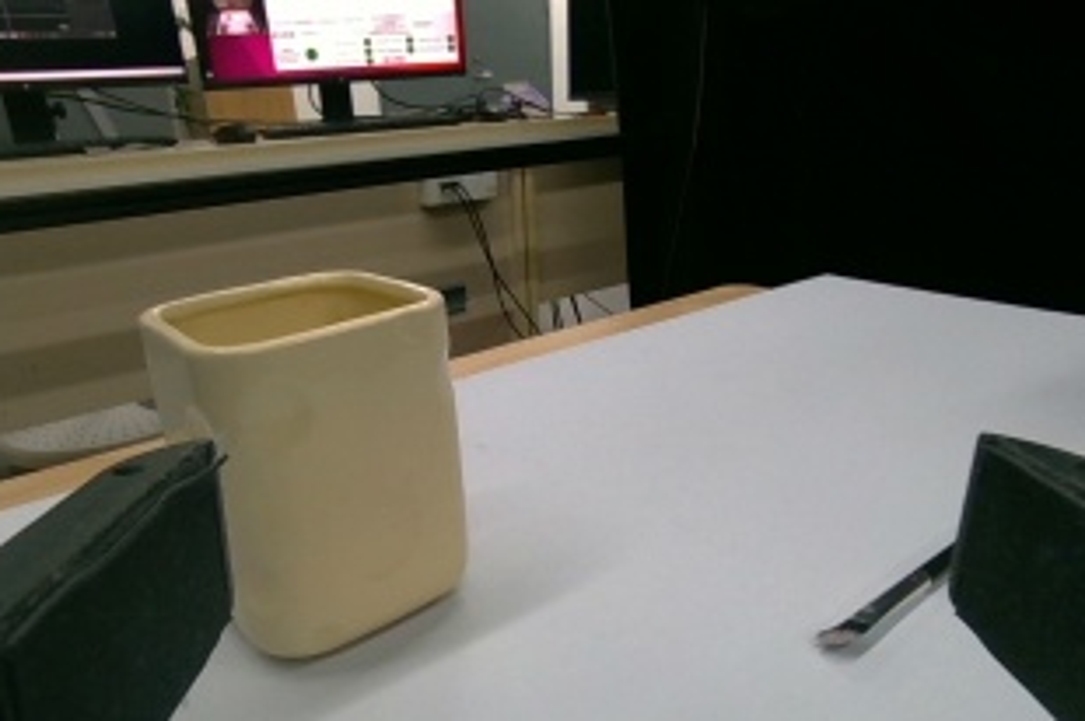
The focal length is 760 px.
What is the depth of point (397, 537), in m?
0.251
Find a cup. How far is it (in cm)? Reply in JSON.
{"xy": [299, 372], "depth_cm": 21.4}
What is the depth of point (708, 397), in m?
0.445
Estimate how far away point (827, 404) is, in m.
0.426
